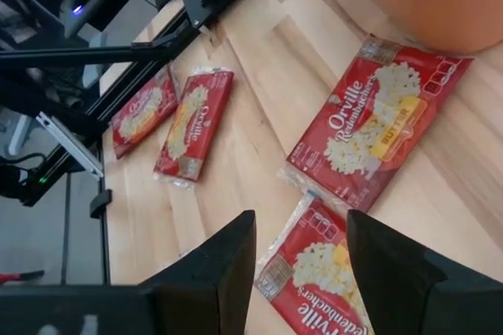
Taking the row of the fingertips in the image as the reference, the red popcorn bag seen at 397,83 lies above it.
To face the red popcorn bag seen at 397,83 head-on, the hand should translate 9.9 centimeters to the right and 3.3 centimeters up.
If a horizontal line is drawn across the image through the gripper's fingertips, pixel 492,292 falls below it.
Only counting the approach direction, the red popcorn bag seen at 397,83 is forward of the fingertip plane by 18.8 centimeters.
